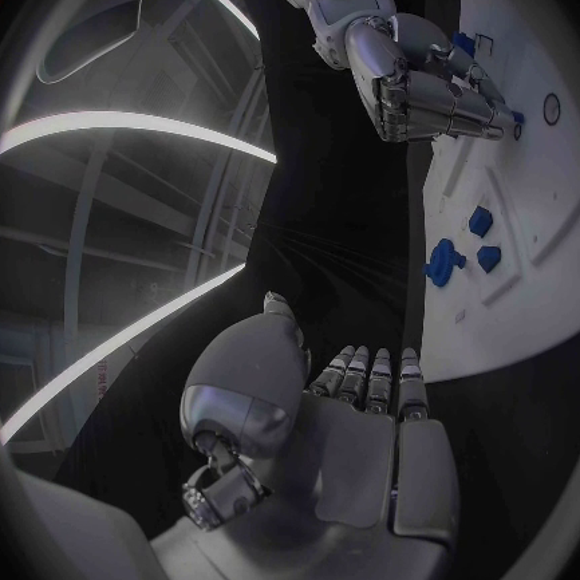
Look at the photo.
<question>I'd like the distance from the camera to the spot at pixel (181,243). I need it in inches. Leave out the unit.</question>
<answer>82.8</answer>
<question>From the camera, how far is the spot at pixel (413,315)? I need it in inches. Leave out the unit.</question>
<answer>13.2</answer>
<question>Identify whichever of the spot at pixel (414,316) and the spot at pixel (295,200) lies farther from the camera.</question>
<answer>spot at pixel (295,200)</answer>
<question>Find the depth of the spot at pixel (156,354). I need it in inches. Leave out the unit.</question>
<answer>32.3</answer>
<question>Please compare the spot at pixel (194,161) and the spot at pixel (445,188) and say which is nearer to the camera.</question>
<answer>spot at pixel (445,188)</answer>
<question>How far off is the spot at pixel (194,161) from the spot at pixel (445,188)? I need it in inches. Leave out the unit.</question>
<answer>105.8</answer>
